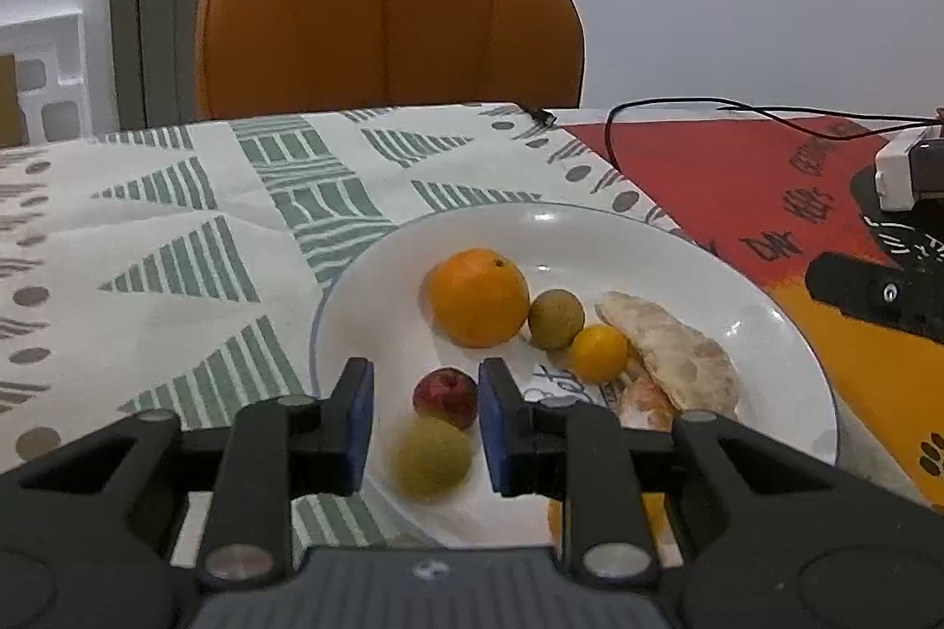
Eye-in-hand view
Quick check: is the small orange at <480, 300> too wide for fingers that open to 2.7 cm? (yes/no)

Yes.

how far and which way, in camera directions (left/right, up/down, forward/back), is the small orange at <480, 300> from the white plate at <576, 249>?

Left by 5.1 cm, then down by 1.9 cm, then back by 4.6 cm.

